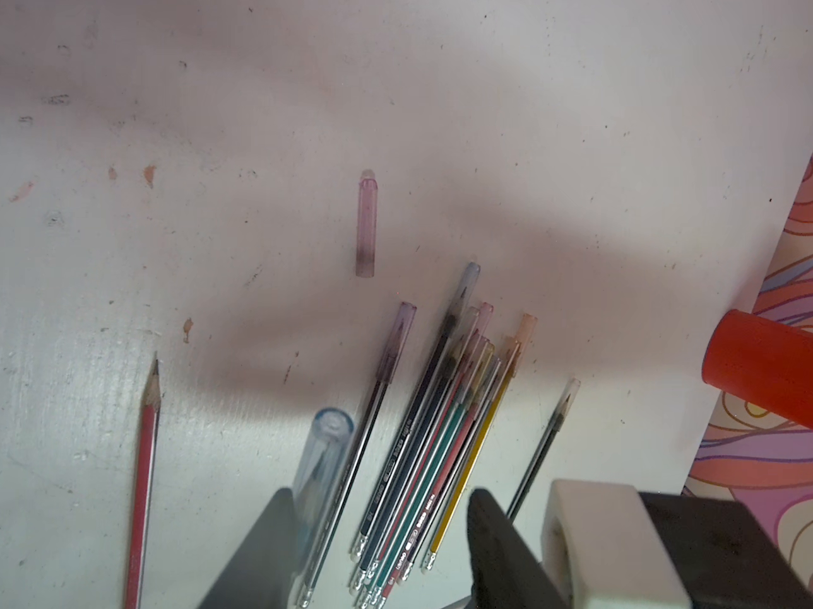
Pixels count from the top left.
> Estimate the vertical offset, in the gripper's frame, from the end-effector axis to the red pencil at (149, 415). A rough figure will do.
0.05 meters down
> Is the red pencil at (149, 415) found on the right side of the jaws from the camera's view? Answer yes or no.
no
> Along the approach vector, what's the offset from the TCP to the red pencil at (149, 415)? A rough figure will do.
roughly 0.08 meters
